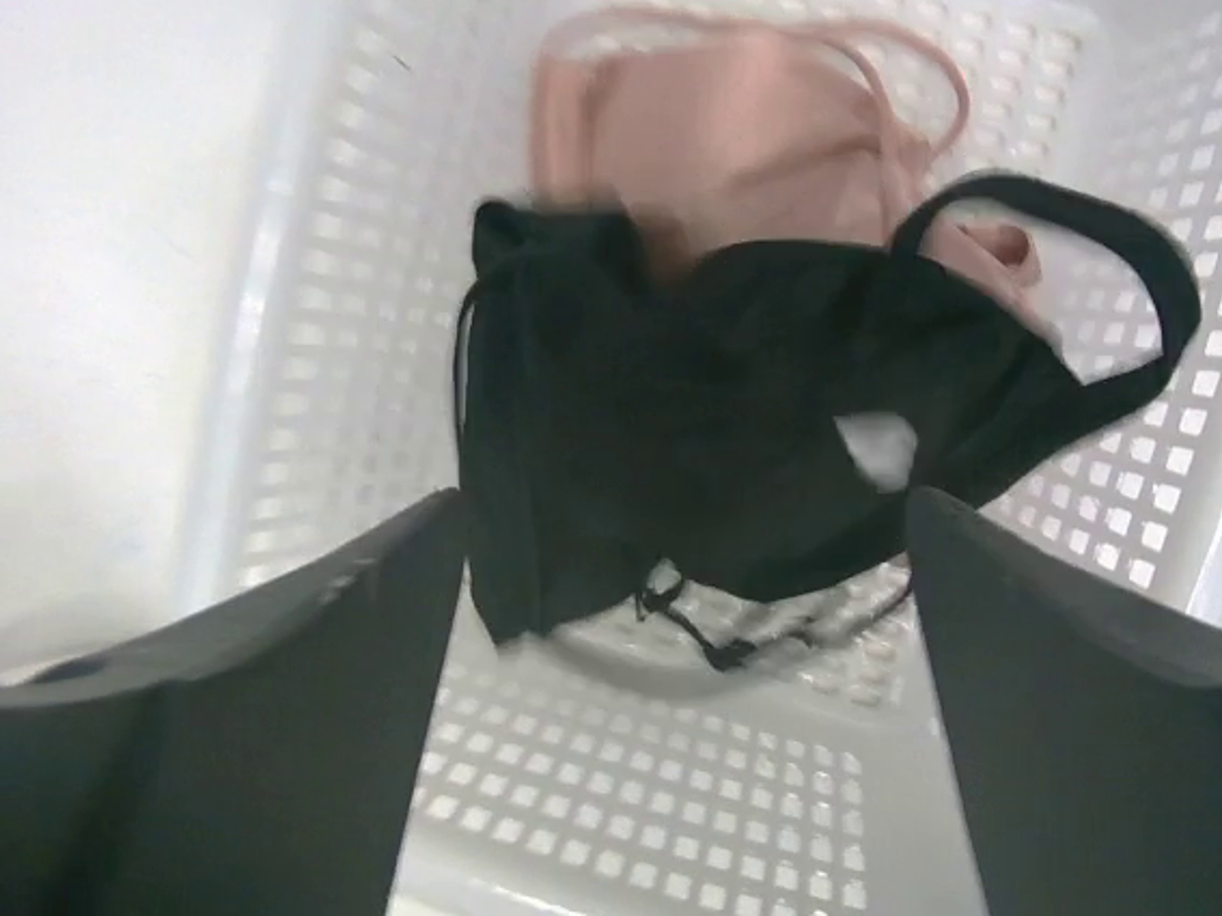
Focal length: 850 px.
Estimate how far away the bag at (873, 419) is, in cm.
23.2
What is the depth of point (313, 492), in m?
0.26
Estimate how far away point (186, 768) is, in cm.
6.8
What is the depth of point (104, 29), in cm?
35.4
